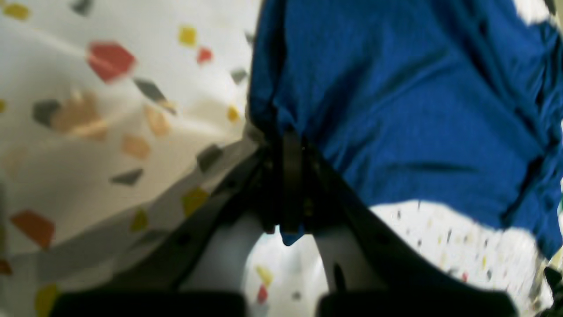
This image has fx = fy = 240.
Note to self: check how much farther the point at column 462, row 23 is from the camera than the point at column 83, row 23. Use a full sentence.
From the camera, the point at column 462, row 23 is more distant than the point at column 83, row 23 by 11.2 cm.
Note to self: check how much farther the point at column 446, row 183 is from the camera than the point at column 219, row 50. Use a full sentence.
From the camera, the point at column 446, row 183 is more distant than the point at column 219, row 50 by 9.3 cm.
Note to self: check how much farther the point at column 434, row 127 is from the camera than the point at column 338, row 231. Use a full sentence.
From the camera, the point at column 434, row 127 is more distant than the point at column 338, row 231 by 10.2 cm.
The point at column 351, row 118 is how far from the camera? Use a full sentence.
Measured from the camera, the point at column 351, row 118 is 13.6 cm away.
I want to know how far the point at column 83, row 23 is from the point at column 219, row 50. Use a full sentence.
Taking depth into account, the point at column 83, row 23 and the point at column 219, row 50 are 4.4 cm apart.
